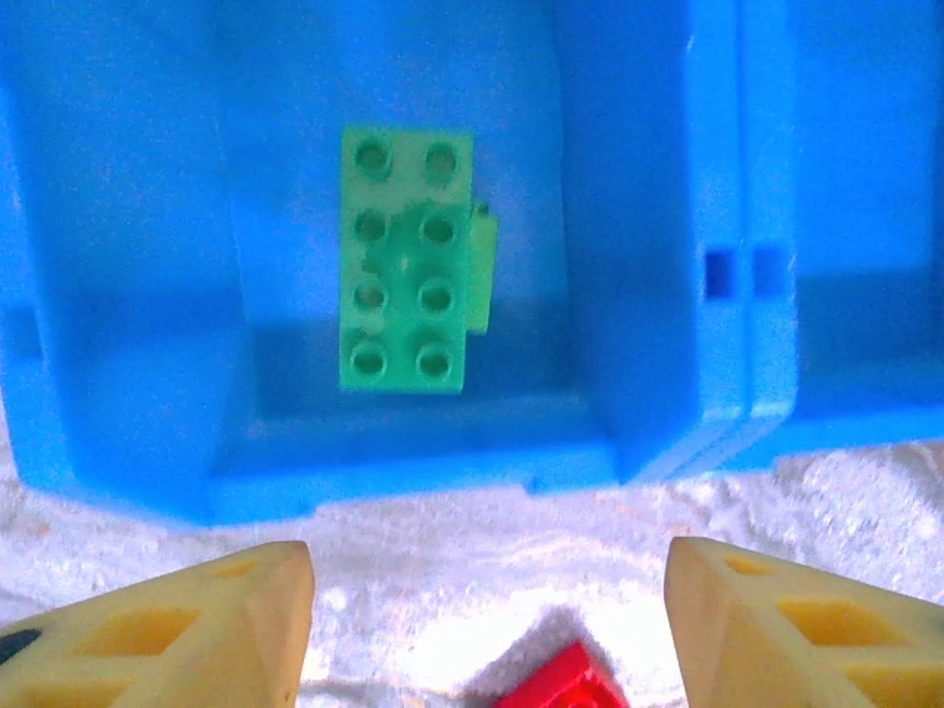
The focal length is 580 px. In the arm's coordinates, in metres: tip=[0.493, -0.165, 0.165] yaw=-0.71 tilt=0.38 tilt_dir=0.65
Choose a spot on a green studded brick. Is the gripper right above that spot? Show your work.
Green studded brick: pixel (404, 278)
Spot straight below the gripper: (463, 439)
Offset right in the picture: about -0.016 m
Offset up in the picture: about 0.049 m
Picture right, in the arm's axes = (cos(yaw), sin(yaw)) = (cos(-0.71), sin(-0.71)) = (0.758, -0.652)
Picture up, in the arm's axes = (-sin(yaw), cos(yaw)) = (0.652, 0.758)
Move = offset right * picture right + offset up * picture up = -0.016 * (0.758, -0.652) + 0.049 * (0.652, 0.758) = (0.020, 0.048) m
Goal = tip + move = (0.493, -0.165) + (0.020, 0.048) = (0.513, -0.117) m
Length of the move = sqrt(0.020^2 + 0.048^2) = 0.052 m
Lined up (within 0.02 m)? 0.052 >= 0.02, so no
